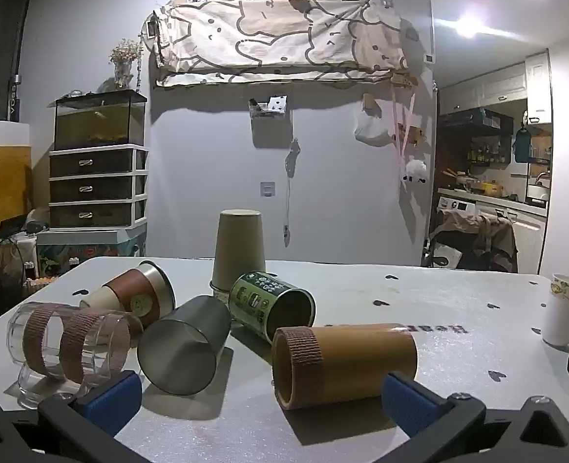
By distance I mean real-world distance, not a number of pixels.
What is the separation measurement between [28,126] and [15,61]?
1.090 feet

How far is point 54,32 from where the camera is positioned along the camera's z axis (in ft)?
3.83

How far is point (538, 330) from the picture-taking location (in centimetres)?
47.3

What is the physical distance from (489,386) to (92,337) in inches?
15.67

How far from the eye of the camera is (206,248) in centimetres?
137.2

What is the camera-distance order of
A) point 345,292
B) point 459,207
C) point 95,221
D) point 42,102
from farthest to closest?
point 459,207 > point 42,102 > point 95,221 > point 345,292

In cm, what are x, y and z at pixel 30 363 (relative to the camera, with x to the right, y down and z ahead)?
(-23.7, 11.4, 26.4)

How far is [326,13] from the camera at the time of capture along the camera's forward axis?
48.35 inches

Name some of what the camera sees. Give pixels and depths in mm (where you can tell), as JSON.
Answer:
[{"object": "white table", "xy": [434, 304], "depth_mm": 574}, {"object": "brown cylinder cup", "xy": [344, 365], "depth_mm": 275}, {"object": "fish tank", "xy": [99, 121], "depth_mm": 1099}, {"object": "clear glass cup", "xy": [68, 348]}, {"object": "grey metal cup", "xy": [185, 348], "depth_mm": 291}, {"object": "brown-sleeved cup", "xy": [138, 297], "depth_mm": 395}]

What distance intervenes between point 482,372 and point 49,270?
4.025ft

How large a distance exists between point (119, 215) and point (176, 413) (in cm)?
98.6

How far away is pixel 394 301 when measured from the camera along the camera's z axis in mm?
584

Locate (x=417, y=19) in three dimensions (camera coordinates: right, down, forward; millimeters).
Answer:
(555, -899, 1263)

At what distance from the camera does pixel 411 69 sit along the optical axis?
4.235 ft

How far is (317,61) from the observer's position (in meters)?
1.24

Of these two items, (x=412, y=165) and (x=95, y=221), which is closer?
(x=95, y=221)

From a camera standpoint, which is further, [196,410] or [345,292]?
[345,292]

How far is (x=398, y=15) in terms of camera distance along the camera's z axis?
124.7 cm
